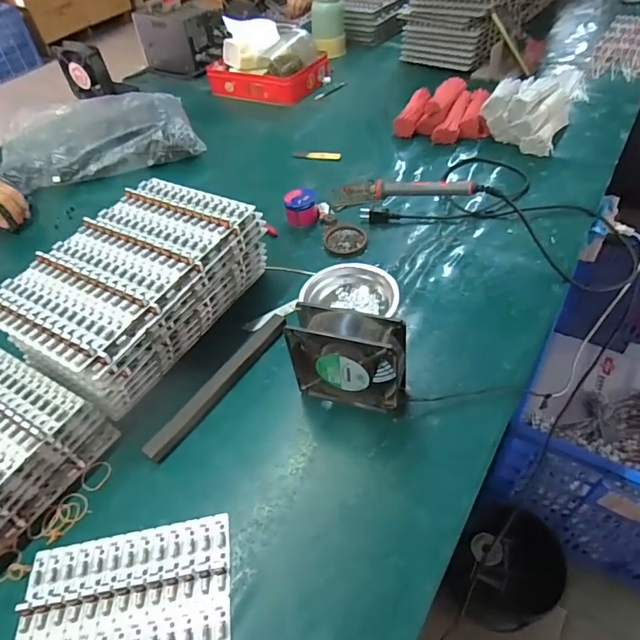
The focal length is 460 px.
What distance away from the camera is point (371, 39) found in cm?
125.5

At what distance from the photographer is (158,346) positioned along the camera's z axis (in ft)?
1.809

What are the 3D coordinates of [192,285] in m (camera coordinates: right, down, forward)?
(-0.152, -0.041, 0.554)

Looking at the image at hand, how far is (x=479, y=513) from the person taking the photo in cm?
101.5

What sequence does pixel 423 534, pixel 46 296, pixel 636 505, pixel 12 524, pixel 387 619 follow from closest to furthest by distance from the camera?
pixel 387 619 → pixel 423 534 → pixel 12 524 → pixel 46 296 → pixel 636 505

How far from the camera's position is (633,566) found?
36.99 inches

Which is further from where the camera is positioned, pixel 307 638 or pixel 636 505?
pixel 636 505

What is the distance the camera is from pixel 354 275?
61.7 centimetres

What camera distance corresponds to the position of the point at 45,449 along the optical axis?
476 millimetres

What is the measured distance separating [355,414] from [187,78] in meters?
1.029

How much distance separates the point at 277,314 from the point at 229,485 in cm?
23.0

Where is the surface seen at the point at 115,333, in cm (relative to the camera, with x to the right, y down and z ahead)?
(-21.5, 1.4, 48.7)

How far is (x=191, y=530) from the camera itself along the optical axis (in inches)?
18.13

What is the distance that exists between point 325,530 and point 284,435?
120 mm

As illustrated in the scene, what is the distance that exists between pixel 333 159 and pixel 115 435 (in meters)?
0.626

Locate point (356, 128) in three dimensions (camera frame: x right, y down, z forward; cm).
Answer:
(7.5, -39.6, 95.8)

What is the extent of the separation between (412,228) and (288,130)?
0.447 meters

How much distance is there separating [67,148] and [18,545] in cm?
74.5

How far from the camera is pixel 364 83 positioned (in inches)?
42.73

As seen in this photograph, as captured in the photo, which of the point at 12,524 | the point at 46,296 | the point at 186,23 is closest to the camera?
the point at 12,524

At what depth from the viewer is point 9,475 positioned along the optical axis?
0.453 meters

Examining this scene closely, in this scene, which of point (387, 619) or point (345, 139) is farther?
point (345, 139)

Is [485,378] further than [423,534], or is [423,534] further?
[485,378]
